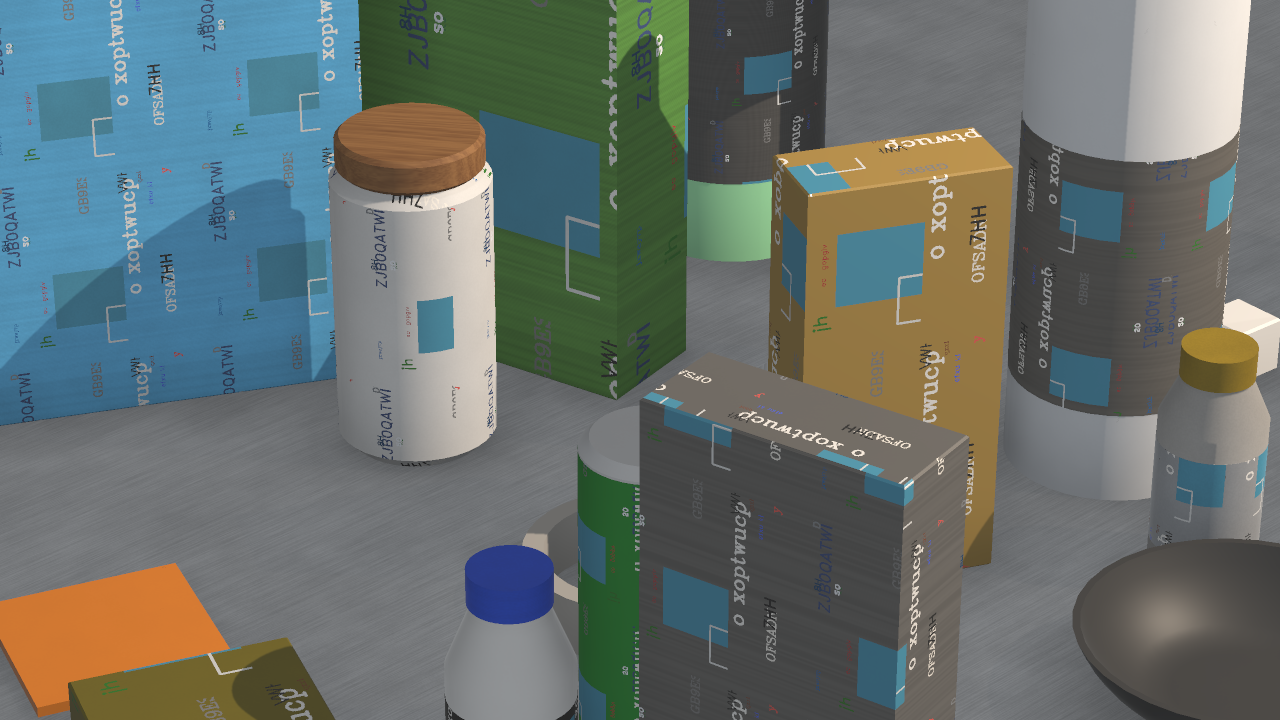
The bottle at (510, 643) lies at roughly 1.22 m from the camera.
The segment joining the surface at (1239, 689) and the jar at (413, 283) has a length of 0.37 m.
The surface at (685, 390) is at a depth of 1.19 m.
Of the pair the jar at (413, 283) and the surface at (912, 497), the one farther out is the jar at (413, 283).
